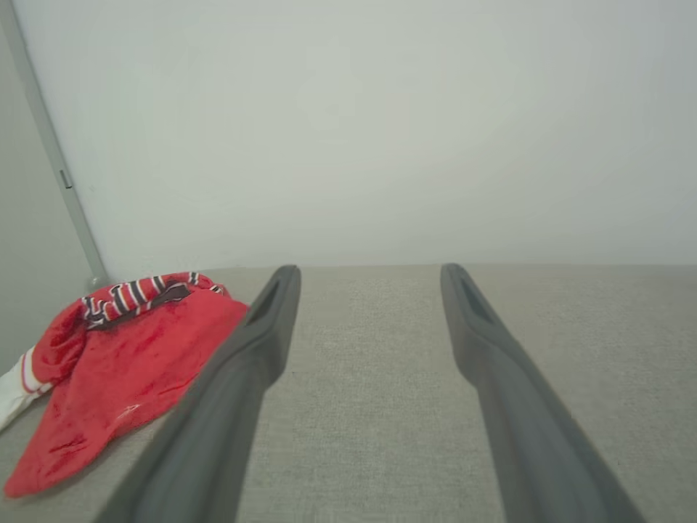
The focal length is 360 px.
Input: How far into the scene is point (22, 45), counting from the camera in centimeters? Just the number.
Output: 62.6
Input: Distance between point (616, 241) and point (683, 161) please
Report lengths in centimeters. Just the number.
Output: 18.2
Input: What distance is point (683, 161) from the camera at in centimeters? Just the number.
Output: 56.5
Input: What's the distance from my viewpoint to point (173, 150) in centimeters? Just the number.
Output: 68.3
